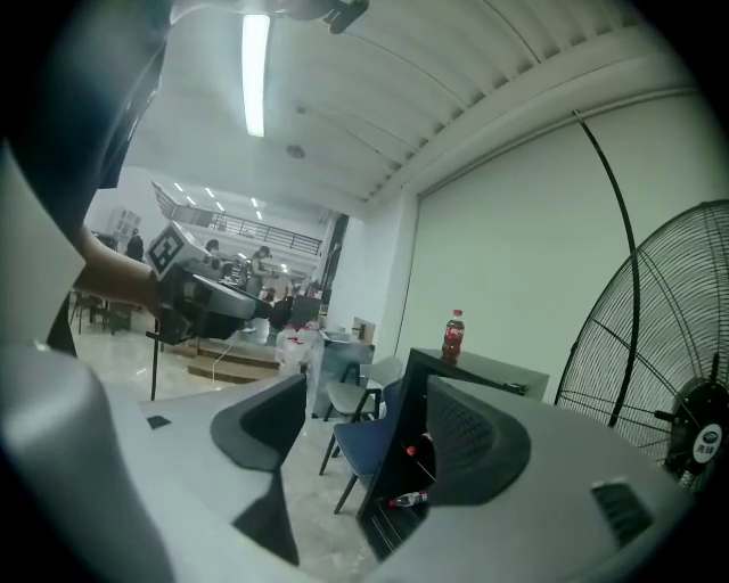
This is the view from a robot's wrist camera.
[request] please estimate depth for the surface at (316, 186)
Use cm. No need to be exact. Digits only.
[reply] 246
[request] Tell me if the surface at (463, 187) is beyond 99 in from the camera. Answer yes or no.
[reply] No
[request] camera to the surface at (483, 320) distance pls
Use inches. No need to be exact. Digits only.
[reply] 39
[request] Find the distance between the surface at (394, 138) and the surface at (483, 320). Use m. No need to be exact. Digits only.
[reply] 1.94
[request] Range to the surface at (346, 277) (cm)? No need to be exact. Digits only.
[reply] 305
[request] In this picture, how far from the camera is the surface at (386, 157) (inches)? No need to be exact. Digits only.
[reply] 69
